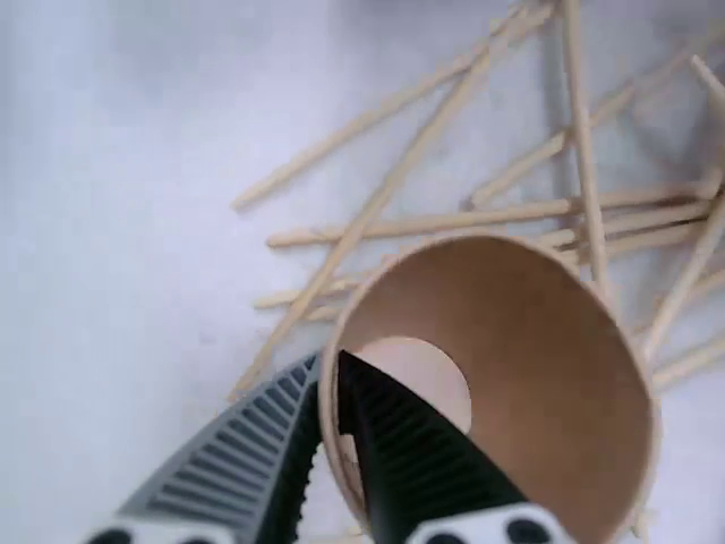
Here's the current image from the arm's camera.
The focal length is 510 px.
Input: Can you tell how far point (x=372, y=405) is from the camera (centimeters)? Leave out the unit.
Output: 10.9
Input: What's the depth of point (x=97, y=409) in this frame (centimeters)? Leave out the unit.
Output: 26.6
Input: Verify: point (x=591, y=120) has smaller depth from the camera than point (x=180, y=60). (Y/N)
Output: Y
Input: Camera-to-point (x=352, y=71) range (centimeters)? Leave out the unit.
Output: 21.0
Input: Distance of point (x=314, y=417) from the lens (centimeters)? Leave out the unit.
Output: 11.3
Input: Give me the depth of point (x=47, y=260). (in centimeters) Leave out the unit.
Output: 27.4
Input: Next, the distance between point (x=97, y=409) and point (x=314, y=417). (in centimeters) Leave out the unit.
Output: 20.2
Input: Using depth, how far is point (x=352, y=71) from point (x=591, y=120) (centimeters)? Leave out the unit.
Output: 9.4
